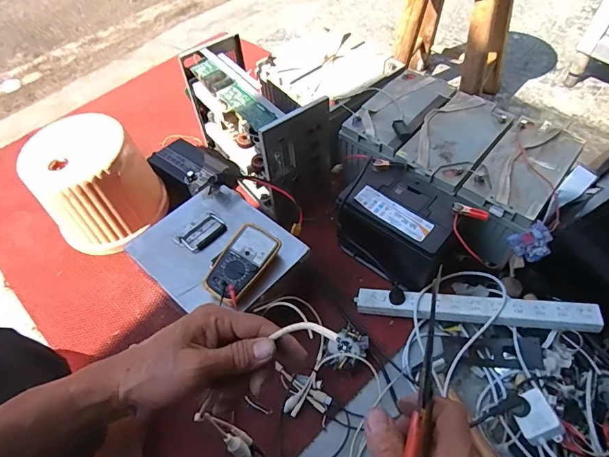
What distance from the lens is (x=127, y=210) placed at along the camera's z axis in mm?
1038

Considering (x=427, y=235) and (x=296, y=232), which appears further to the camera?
(x=296, y=232)

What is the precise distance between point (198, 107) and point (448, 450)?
1.094 m

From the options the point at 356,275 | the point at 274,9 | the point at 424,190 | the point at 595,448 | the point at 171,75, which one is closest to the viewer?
the point at 595,448

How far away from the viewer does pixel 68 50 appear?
1814mm

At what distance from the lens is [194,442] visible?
791 millimetres

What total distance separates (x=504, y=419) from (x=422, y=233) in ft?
1.294

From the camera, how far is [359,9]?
1.810m

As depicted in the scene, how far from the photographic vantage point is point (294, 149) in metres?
0.976

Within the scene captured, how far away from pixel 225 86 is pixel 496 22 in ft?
2.783

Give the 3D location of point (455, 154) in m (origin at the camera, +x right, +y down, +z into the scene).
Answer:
(0.356, -0.175, 0.967)

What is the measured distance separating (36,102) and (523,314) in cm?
180.1

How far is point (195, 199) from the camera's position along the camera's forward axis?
979 mm

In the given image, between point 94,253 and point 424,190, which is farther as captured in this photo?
point 94,253

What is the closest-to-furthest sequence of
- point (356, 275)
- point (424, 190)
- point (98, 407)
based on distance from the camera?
point (98, 407) → point (424, 190) → point (356, 275)

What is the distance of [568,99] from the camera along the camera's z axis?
140.3cm

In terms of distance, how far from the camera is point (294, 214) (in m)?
1.057

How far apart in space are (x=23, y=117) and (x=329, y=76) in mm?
1202

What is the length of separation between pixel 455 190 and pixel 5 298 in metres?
1.114

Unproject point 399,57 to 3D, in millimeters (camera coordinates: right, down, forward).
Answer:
(287, -517, 1246)

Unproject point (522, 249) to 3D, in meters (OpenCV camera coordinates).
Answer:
(0.453, 0.044, 0.852)

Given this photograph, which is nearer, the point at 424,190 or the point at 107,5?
the point at 424,190

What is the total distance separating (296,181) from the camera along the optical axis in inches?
40.86
